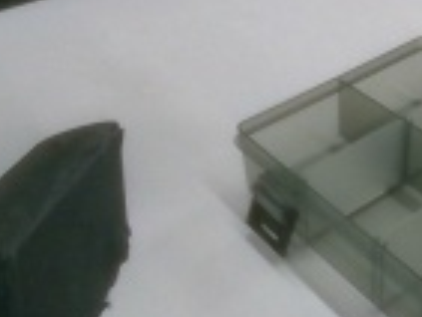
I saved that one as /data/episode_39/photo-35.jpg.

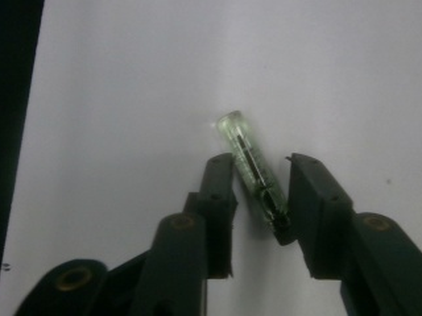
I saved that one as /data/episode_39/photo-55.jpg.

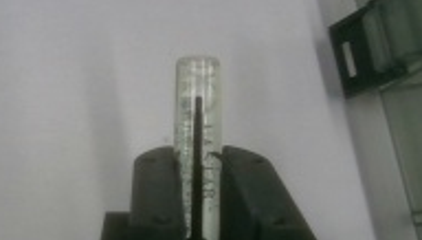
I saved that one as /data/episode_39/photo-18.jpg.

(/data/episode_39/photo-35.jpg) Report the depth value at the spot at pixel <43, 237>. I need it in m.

0.071

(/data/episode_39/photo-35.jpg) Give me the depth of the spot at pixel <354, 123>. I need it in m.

0.331

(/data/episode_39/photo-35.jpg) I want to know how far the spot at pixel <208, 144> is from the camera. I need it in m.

0.365

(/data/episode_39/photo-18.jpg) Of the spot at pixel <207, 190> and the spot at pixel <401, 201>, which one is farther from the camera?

spot at pixel <401, 201>

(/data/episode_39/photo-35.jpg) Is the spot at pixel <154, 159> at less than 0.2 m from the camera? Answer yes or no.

No

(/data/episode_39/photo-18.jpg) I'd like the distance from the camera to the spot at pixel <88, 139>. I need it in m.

0.160

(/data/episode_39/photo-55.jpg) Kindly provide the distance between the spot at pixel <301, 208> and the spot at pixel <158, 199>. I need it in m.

0.056

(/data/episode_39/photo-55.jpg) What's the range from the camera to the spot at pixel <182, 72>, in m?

0.113

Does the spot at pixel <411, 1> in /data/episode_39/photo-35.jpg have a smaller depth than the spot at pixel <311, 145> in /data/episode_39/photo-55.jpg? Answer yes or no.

No

